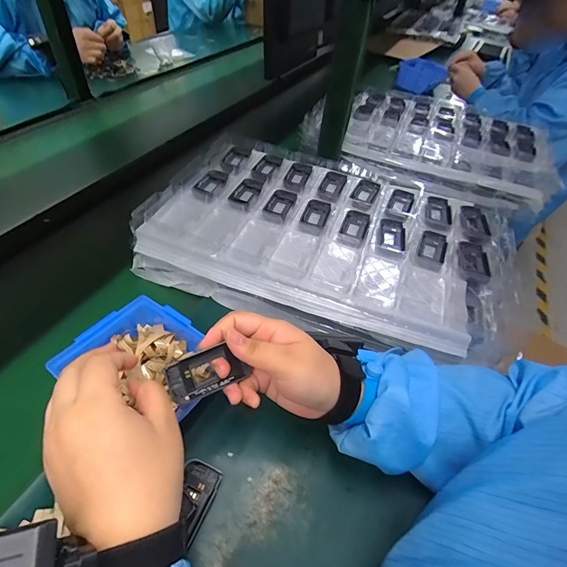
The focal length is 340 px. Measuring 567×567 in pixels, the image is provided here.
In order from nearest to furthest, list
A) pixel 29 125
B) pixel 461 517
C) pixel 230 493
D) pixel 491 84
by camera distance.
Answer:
pixel 461 517, pixel 230 493, pixel 29 125, pixel 491 84

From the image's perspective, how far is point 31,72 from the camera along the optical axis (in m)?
1.011

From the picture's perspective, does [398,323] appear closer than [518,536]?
No

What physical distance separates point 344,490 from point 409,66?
129.7 cm

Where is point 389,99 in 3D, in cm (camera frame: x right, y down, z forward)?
(26.2, -45.2, 87.4)

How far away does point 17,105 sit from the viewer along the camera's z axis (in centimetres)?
103.7

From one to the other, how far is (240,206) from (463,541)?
17.90 inches

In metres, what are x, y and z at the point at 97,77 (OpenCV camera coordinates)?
(-0.560, -0.615, 1.046)

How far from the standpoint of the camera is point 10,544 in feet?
0.511

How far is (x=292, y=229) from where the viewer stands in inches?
19.59

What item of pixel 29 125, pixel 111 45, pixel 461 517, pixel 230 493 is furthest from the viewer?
pixel 111 45

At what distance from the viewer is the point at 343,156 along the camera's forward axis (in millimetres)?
745

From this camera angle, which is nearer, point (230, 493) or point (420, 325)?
point (230, 493)

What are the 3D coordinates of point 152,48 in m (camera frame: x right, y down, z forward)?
(-0.453, -0.807, 1.215)

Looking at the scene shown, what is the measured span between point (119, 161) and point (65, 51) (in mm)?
271

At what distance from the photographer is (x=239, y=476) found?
0.325 metres

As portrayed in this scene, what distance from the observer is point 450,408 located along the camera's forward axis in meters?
0.318

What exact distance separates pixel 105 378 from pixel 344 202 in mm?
432

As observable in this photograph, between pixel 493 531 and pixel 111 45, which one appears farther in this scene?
pixel 111 45

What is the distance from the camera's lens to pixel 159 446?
217 millimetres

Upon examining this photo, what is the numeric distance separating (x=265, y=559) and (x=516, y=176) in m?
0.736

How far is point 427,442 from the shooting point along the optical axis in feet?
0.957

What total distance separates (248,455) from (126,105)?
1.104m
